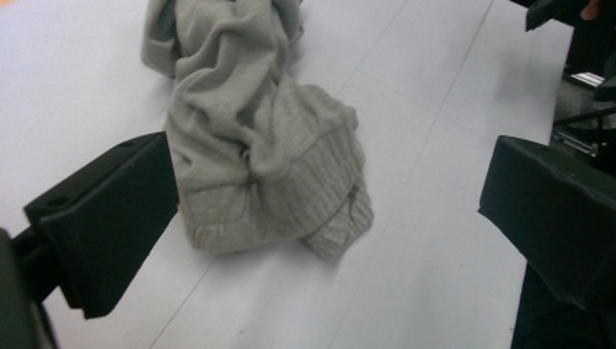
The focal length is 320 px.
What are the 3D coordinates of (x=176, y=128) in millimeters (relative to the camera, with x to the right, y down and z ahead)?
(-80, -28, 191)

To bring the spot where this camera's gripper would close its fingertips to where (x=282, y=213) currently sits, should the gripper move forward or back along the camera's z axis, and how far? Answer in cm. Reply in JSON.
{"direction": "forward", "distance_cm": 7.7}

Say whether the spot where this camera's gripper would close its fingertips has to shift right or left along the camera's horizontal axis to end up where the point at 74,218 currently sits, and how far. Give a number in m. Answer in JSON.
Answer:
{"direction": "left", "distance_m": 0.047}

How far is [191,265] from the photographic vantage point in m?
0.208

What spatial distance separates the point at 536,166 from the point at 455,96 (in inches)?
10.83

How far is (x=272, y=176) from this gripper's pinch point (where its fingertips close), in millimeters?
68

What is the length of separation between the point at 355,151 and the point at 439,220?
0.102 meters

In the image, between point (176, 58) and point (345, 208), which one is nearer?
point (345, 208)

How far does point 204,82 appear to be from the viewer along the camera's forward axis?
0.183 metres

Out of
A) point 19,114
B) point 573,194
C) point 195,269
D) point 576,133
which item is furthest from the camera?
point 576,133

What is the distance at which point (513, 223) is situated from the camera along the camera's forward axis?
81mm

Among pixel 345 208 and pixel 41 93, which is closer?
pixel 345 208

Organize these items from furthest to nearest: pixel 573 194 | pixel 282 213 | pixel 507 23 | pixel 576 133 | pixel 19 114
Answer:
pixel 576 133
pixel 507 23
pixel 19 114
pixel 282 213
pixel 573 194

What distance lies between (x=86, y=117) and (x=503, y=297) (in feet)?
1.140

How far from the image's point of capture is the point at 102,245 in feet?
0.204

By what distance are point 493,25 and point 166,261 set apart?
438 millimetres

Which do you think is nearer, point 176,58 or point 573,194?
point 573,194

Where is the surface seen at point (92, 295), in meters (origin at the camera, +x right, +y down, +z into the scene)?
(-0.042, 0.024, 0.061)

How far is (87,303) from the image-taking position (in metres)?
0.061

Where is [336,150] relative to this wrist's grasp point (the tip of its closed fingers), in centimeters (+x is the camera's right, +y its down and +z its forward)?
(1.2, -1.0, 8.4)

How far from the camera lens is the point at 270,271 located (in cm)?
21.4

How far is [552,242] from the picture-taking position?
2.78 inches

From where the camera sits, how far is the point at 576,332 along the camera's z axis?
0.737ft

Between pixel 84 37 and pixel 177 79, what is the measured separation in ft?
0.448

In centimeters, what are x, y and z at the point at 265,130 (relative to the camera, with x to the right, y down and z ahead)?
(-2.5, -2.6, 18.6)

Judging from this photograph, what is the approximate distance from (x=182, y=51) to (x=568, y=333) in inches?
13.98

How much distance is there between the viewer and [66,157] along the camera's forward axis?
0.231m
